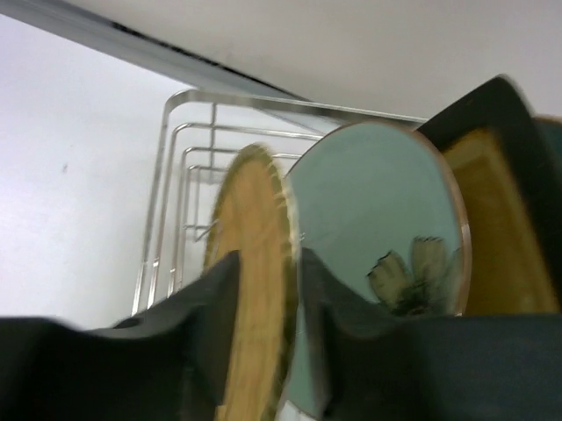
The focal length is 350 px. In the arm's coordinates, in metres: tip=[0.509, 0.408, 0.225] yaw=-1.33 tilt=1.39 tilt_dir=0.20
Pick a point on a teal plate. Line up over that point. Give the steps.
Teal plate: at (548, 149)
Spot straight below the gripper: (270, 257)
Gap right in the image ≈ 0.126 m
Gap up in the image ≈ 0.048 m
Image right, in the arm's axes = (cos(yaw), sin(yaw)) = (cos(-1.33), sin(-1.33)) = (0.238, -0.971)
Image up, in the arm's axes = (-sin(yaw), cos(yaw)) = (0.971, 0.238)
Move = gap right × image right + gap up × image up = 0.126 × (0.238, -0.971) + 0.048 × (0.971, 0.238) = (0.077, -0.111) m
New position = tip + move = (0.509, 0.408) + (0.077, -0.111) = (0.586, 0.297) m
Distance to move = √(0.077² + (-0.111)²) = 0.135 m
Lined up before moving (within 0.02 m)? 0.135 ≥ 0.02, so no
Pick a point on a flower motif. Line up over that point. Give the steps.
Flower motif: at (428, 260)
Spot straight below the gripper: (270, 257)
Gap right in the image ≈ 0.081 m
Gap up in the image ≈ 0.006 m
Image right, in the arm's axes = (cos(yaw), sin(yaw)) = (cos(-1.33), sin(-1.33)) = (0.238, -0.971)
Image up, in the arm's axes = (-sin(yaw), cos(yaw)) = (0.971, 0.238)
Move = gap right × image right + gap up × image up = 0.081 × (0.238, -0.971) + 0.006 × (0.971, 0.238) = (0.025, -0.077) m
New position = tip + move = (0.509, 0.408) + (0.025, -0.077) = (0.534, 0.331) m
Distance to move = √(0.025² + (-0.077)²) = 0.081 m
Lined up before moving (within 0.02 m)? 0.081 ≥ 0.02, so no
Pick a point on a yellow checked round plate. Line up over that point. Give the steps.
Yellow checked round plate: at (255, 218)
Spot straight below the gripper: (270, 257)
Gap right in the image ≈ -0.005 m
Gap up in the image ≈ 0.031 m
Image right, in the arm's axes = (cos(yaw), sin(yaw)) = (cos(-1.33), sin(-1.33)) = (0.238, -0.971)
Image up, in the arm's axes = (-sin(yaw), cos(yaw)) = (0.971, 0.238)
Move = gap right × image right + gap up × image up = -0.005 × (0.238, -0.971) + 0.031 × (0.971, 0.238) = (0.029, 0.012) m
New position = tip + move = (0.509, 0.408) + (0.029, 0.012) = (0.538, 0.420) m
Distance to move = √(0.029² + 0.012²) = 0.031 m
Lined up before moving (within 0.02 m)? 0.031 ≥ 0.02, so no
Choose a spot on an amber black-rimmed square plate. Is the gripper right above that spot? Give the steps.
Amber black-rimmed square plate: at (496, 228)
Spot straight below the gripper: (270, 257)
Gap right in the image ≈ 0.123 m
Gap up in the image ≈ 0.025 m
Image right, in the arm's axes = (cos(yaw), sin(yaw)) = (cos(-1.33), sin(-1.33)) = (0.238, -0.971)
Image up, in the arm's axes = (-sin(yaw), cos(yaw)) = (0.971, 0.238)
Move = gap right × image right + gap up × image up = 0.123 × (0.238, -0.971) + 0.025 × (0.971, 0.238) = (0.054, -0.113) m
New position = tip + move = (0.509, 0.408) + (0.054, -0.113) = (0.563, 0.295) m
Distance to move = √(0.054² + (-0.113)²) = 0.125 m
Lined up (within 0.02 m)? 0.125 ≥ 0.02, so no
